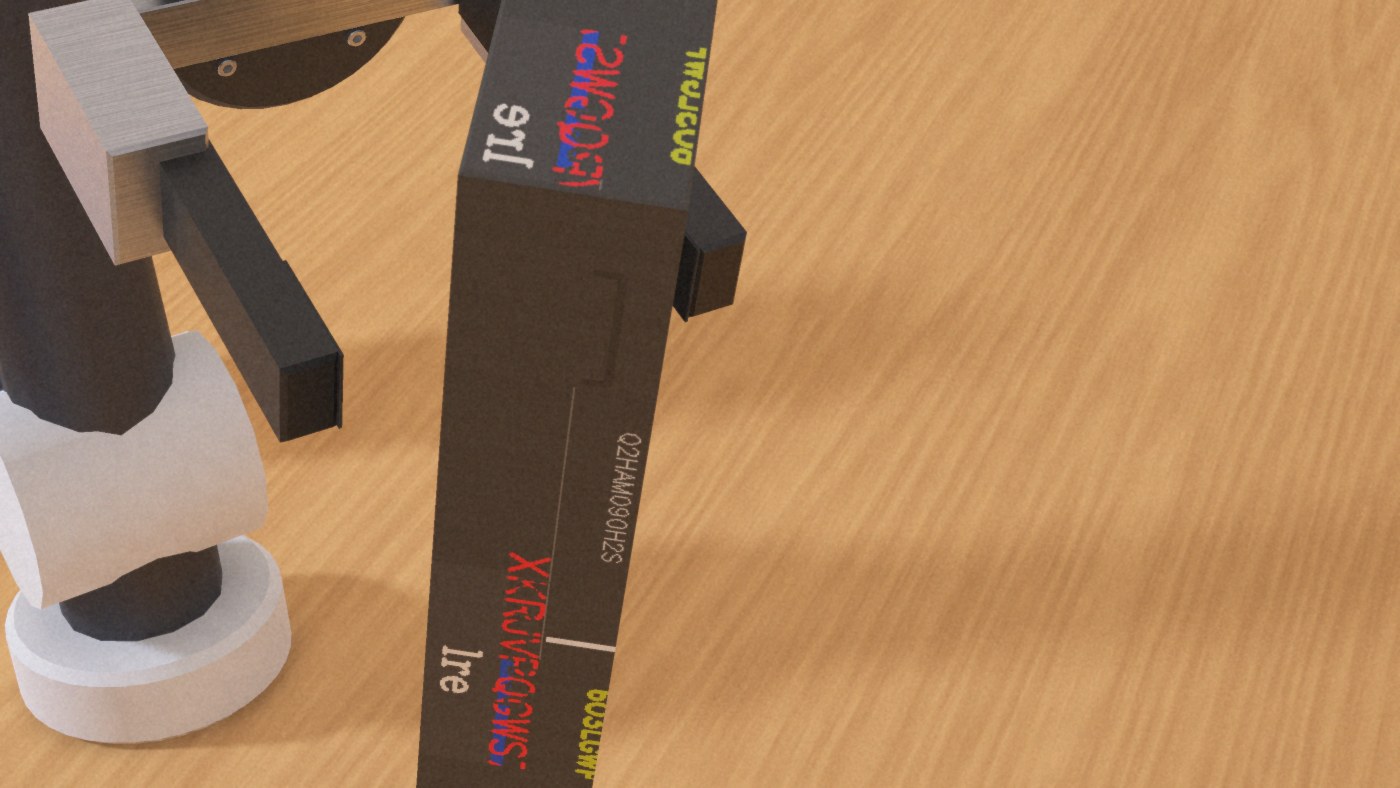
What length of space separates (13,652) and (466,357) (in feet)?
1.760

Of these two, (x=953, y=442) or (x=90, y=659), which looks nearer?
(x=90, y=659)

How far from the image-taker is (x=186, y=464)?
840 mm

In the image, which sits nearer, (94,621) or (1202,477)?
(94,621)

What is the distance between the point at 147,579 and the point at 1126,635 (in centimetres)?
38.1

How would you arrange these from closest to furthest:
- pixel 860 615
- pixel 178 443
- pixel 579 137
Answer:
pixel 579 137 < pixel 178 443 < pixel 860 615

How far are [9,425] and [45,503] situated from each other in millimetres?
33

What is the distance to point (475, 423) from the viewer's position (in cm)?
41.3

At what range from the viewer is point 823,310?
3.729 feet

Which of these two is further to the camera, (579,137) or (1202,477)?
(1202,477)

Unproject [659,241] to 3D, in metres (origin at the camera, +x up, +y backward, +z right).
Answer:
(0.025, -0.377, -0.007)

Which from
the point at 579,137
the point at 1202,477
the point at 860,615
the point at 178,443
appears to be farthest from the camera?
the point at 1202,477

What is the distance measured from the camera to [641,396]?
1.325 ft

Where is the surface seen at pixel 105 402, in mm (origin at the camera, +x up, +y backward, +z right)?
(-3, -825, -216)

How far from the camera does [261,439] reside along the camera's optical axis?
1.060 meters

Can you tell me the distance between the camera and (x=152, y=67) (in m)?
0.498

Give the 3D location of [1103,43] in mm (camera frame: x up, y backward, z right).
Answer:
(217, -1405, 249)

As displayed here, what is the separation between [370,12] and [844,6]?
0.952 meters

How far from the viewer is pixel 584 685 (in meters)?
0.466

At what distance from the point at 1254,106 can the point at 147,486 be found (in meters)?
0.739

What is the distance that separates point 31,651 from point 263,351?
46.0 centimetres

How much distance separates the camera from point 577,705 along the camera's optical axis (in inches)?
18.55

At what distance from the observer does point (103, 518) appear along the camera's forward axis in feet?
2.717
